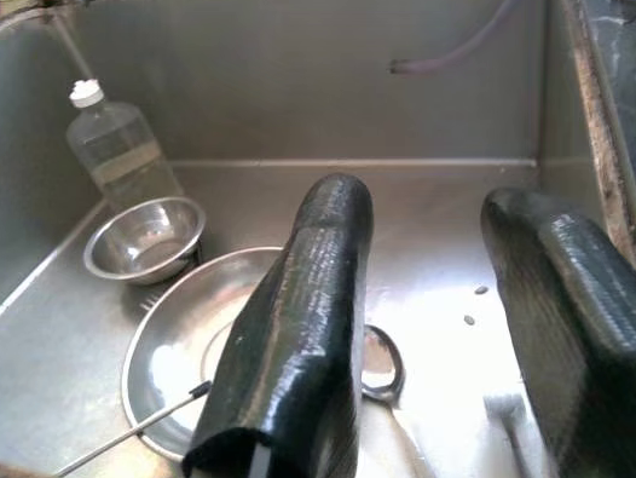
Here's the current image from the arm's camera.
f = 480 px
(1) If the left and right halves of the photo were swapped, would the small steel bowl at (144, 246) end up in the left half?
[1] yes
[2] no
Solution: [2] no
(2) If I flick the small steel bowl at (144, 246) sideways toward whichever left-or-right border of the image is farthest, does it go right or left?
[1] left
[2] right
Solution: [2] right
